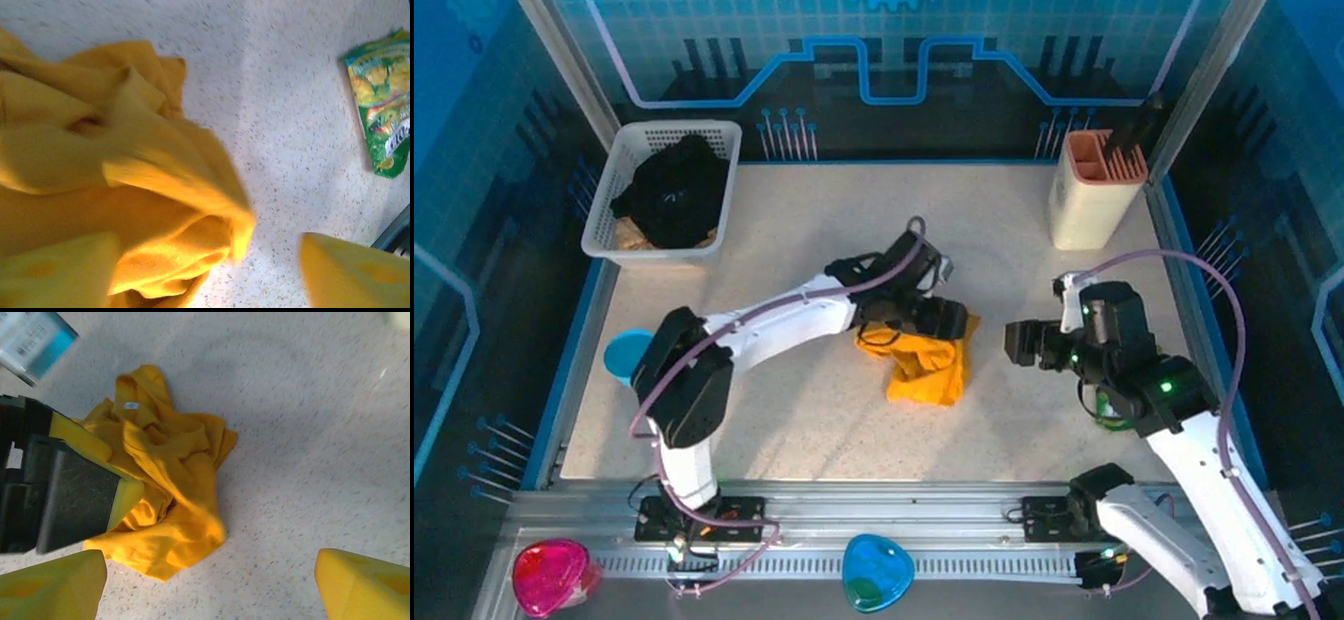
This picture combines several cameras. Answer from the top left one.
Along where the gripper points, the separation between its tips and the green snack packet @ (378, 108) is 22 centimetres.
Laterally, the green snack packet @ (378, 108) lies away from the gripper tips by 20 centimetres right.
